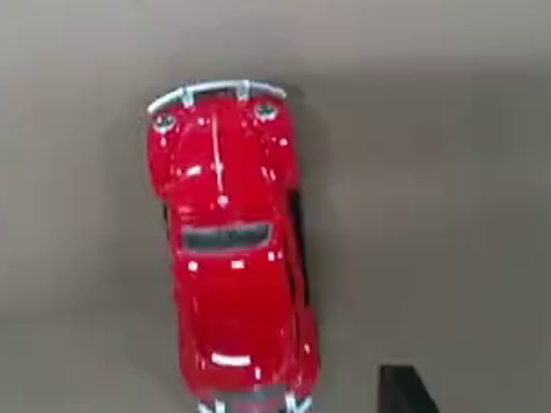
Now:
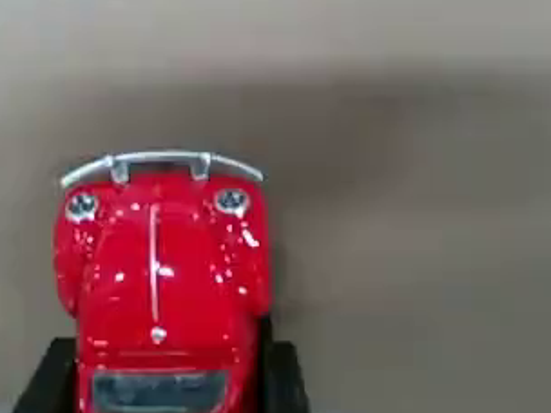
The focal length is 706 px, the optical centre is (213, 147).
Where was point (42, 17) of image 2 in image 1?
[144, 6]
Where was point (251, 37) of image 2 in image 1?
[294, 18]
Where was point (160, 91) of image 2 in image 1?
[229, 58]
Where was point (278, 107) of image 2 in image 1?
[314, 69]
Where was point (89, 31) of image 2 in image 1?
[178, 16]
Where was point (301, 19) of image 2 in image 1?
[331, 5]
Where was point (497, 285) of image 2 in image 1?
[474, 198]
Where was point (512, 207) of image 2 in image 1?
[484, 140]
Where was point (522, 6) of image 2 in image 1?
out of view
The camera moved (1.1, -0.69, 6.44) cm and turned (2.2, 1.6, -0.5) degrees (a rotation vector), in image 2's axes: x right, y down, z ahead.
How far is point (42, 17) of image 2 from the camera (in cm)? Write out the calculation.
Same point in image 1: (144, 6)
Lens distortion: small
Without the rotation = (144, 6) rotated by (-2.2, -1.6, 0.5) degrees = (126, 33)
Parallax in x = 126 - 42 = 84 px
Pixels from centre = 126 - 213 = -87 px
Depth = (focal length * move right - pixels from centre * move ahead) / parallax = (706 * 1.1 - (-87) * 6.44) / 84 = (776.6 - (-560.28)) / 84 = 1336.88 / 84 = 15.9 cm
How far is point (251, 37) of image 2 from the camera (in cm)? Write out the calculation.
Same point in image 1: (294, 18)
Lens distortion: small
Without the rotation = (294, 18) rotated by (-2.2, -1.6, 0.5) degrees = (275, 47)
Parallax in x = 275 - 251 = 24 px
Pixels from centre = 275 - 213 = 62 px
Depth = (focal length * move right - pixels from centre * move ahead) / parallax = (706 * 1.1 - 62 * 6.44) / 24 = (776.6 - 399.28) / 24 = 377.32 / 24 = 15.7 cm
